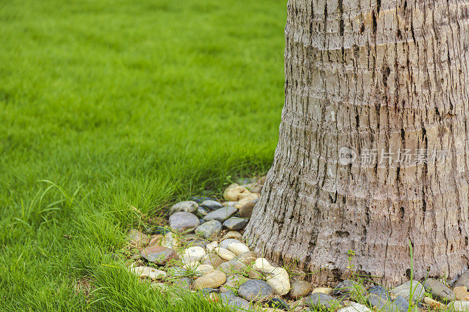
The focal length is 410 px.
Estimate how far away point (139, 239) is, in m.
2.50
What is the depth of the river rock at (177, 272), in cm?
212.9
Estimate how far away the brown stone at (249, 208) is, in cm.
269.5
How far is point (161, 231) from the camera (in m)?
2.62
